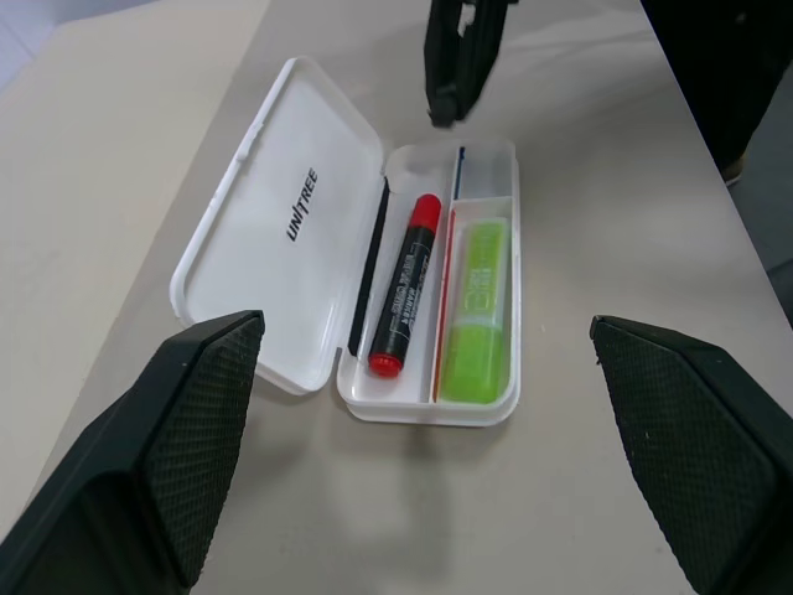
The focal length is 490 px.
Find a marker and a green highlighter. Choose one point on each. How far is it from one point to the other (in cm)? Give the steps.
Marker: pixel (398, 316), depth ≈ 24.1 cm
Green highlighter: pixel (472, 374), depth ≈ 22.2 cm
Offset in the image plane ≈ 4.2 cm
Depth offset = 24.1 − 22.2 = 1.9 cm
Straight-line distance = √(offset in the image plane² + depth offset²) = √(4.2² + 1.9²) = 4.6 cm
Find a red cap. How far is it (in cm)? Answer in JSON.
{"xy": [425, 216], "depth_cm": 28.0}
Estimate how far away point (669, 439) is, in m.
0.075
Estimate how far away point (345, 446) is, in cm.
24.1
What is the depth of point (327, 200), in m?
0.269
